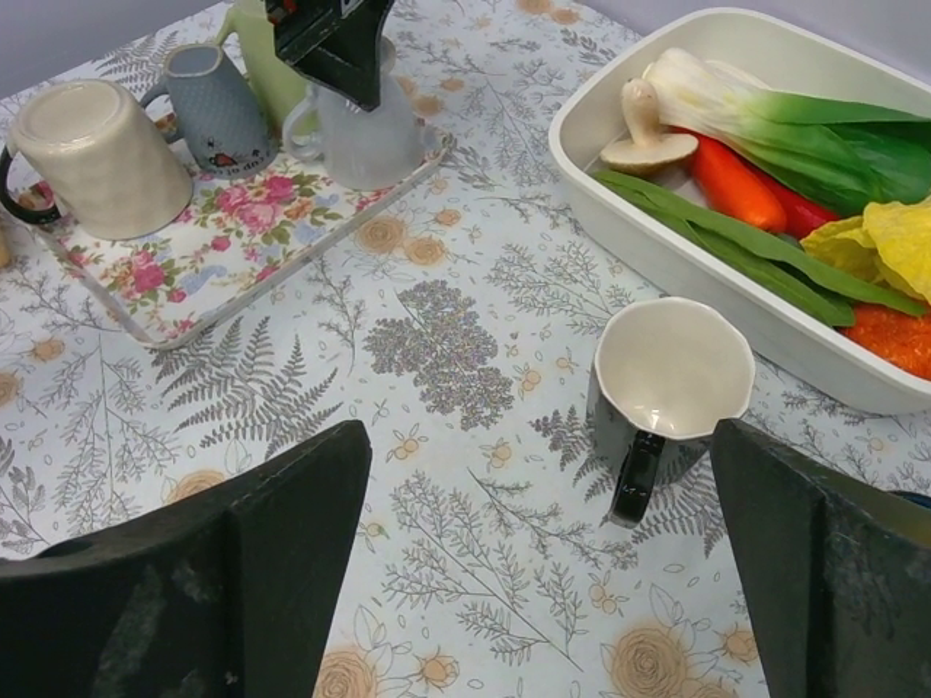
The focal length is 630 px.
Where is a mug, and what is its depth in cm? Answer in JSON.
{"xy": [671, 377], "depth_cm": 37.6}
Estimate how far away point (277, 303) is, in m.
0.471
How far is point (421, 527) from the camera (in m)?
0.389
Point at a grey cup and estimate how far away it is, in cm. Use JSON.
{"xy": [221, 122], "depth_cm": 48.8}
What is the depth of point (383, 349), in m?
0.453
